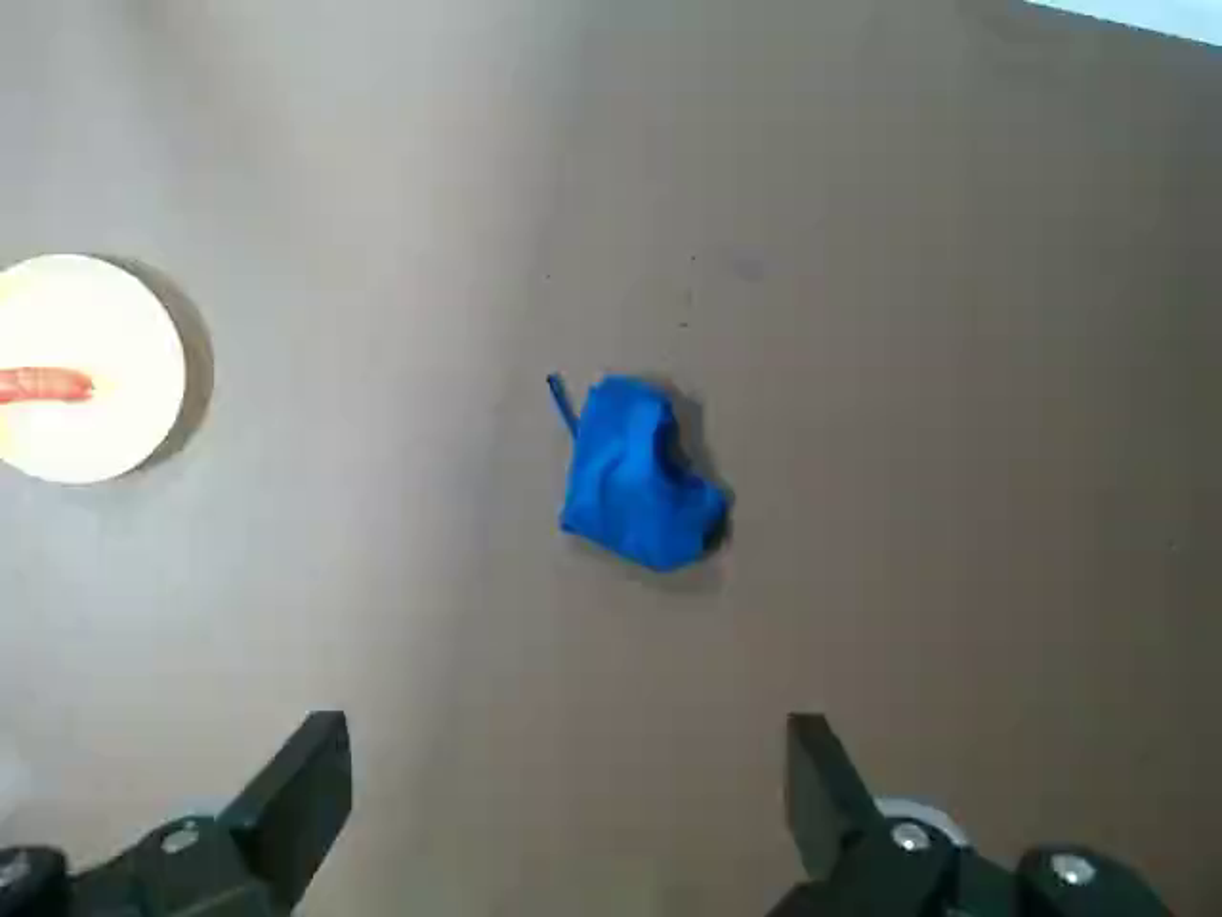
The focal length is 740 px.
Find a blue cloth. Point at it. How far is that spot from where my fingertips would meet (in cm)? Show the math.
Where the fingertips would meet: at (573, 721), depth ≈ 15.6 cm
Blue cloth: at (652, 511), depth ≈ 58.8 cm
Ahead = object depth − fingertip depth = 58.8 − 15.6 = 43.2 cm
Right of the fingertips ≈ 3.9 cm
Down from the fingertips ≈ -1.6 cm
Straight-line distance = √(ahead² + right² + down²) = √(43.2² + 3.9² + (-1.6)²) = 43.4 cm
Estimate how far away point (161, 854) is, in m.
0.093
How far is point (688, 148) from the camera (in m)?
0.613
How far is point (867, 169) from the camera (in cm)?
61.6
